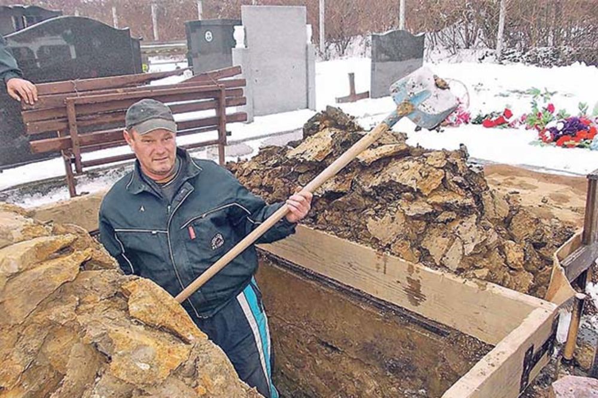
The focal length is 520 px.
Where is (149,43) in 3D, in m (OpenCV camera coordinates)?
(-5.73, -5.93, 19.86)

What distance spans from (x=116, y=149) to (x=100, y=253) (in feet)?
19.7

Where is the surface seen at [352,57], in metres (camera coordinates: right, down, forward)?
(1.92, -5.07, 18.61)

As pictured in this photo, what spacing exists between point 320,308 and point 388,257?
68 cm

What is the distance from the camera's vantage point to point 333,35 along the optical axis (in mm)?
19062

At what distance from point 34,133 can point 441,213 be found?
393cm

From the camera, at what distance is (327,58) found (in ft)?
62.3

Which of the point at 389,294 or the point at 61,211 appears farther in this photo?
the point at 61,211

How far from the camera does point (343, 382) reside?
117 inches

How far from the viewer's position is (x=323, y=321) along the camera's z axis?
9.89 feet

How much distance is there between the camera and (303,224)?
2.94 meters

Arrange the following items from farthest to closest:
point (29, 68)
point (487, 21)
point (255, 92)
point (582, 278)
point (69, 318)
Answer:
point (487, 21) → point (255, 92) → point (29, 68) → point (582, 278) → point (69, 318)

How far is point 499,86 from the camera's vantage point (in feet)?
36.8

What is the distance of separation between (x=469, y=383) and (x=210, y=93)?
475 centimetres

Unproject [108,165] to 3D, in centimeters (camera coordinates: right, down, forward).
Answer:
(-250, -44, 682)

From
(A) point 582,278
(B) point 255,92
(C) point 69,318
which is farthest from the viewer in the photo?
(B) point 255,92

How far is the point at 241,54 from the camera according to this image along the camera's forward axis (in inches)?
340

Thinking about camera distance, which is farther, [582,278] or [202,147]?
[202,147]

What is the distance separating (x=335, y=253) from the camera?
9.09 feet

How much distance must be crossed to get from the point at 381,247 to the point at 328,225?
409 millimetres

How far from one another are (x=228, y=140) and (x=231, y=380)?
6.53 meters

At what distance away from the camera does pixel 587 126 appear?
7090 mm

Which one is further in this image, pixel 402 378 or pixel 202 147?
pixel 202 147
